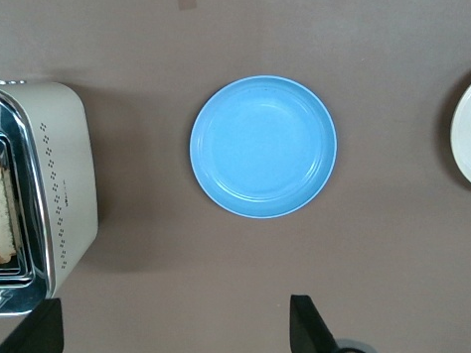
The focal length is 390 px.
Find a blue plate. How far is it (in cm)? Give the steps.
Location: (262, 135)
Opposite edges: (190, 146), (336, 146)
Span in pixels = 336 − 190 = 146 px
Actual span ≈ 20.0 cm
Depth = focal length × actual span ÷ span in pixels = 390 × 20.0 ÷ 146 = 53.4 cm
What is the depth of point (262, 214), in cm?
55.3
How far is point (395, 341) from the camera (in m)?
0.612
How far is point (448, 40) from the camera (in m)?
0.508
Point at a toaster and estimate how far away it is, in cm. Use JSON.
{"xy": [24, 125], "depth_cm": 36.8}
